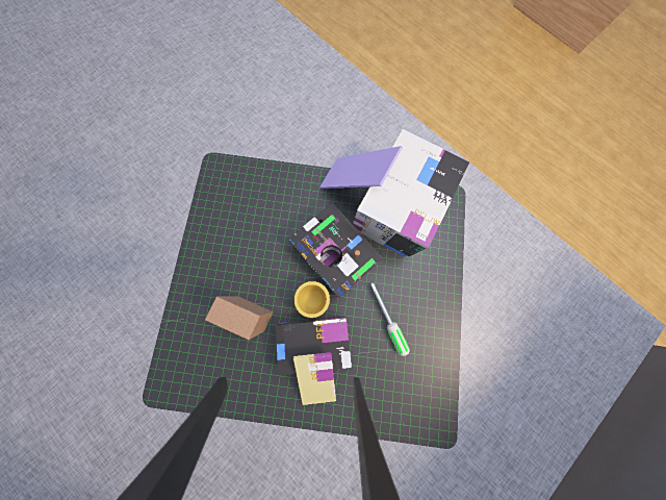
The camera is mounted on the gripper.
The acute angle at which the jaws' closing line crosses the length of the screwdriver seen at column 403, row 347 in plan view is 65 deg.
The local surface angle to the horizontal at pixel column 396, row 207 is 0 deg.
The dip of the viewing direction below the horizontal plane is 79 deg.
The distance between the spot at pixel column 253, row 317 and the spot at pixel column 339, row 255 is 6 inches.
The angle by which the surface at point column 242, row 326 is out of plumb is 90 deg.
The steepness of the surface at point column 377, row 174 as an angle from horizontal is 48 deg.
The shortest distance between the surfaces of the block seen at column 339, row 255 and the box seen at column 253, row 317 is 4 inches.
